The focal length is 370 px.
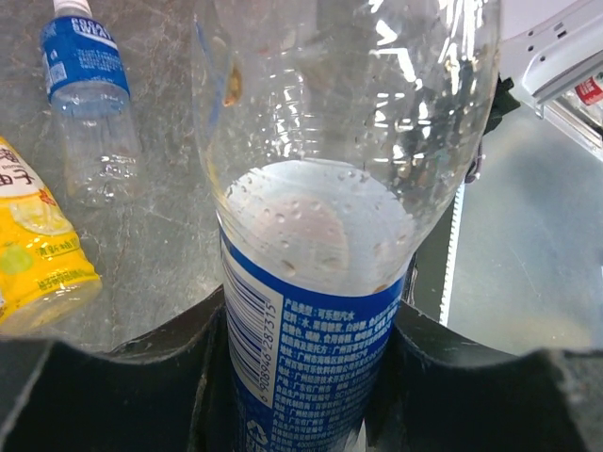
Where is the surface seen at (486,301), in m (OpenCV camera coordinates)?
(0.250, 0.104, 0.512)

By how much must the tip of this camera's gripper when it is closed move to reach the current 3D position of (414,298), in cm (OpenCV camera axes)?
(13.5, 7.0, 30.8)

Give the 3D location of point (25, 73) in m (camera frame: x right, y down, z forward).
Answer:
(-0.269, -0.147, 0.350)

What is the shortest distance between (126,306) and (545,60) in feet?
1.635

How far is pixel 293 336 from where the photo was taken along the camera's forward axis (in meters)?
0.067

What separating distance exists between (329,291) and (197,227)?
0.331 meters

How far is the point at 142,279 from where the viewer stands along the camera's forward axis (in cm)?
33.5

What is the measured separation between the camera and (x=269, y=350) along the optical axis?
79mm

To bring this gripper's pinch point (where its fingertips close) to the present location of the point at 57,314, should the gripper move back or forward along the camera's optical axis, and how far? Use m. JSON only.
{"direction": "forward", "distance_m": 0.131}

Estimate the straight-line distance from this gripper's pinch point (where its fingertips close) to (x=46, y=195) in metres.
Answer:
0.247

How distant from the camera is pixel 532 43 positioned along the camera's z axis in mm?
398

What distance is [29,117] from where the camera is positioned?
33.9cm

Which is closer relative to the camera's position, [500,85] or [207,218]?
[207,218]

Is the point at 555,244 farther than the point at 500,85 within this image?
Yes

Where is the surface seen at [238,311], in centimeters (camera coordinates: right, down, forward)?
(-1.4, 1.7, 7.6)

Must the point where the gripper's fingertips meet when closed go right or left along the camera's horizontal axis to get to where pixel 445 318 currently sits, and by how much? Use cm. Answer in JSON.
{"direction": "right", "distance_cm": 17.8}

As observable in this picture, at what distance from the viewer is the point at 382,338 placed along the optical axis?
0.079 meters

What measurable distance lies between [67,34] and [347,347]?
14.91 inches

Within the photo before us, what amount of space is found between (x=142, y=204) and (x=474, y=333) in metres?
0.431

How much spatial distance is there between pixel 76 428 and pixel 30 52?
0.455 m

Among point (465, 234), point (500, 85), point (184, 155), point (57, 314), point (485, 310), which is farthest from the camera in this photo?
point (465, 234)

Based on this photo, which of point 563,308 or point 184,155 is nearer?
point 184,155

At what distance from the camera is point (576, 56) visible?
1.303 ft

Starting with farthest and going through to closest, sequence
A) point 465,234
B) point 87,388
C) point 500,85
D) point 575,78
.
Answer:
point 575,78 > point 465,234 > point 500,85 > point 87,388

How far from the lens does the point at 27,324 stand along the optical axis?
25.1 centimetres

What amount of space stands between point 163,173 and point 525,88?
425 mm

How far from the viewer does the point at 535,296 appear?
56.3 centimetres
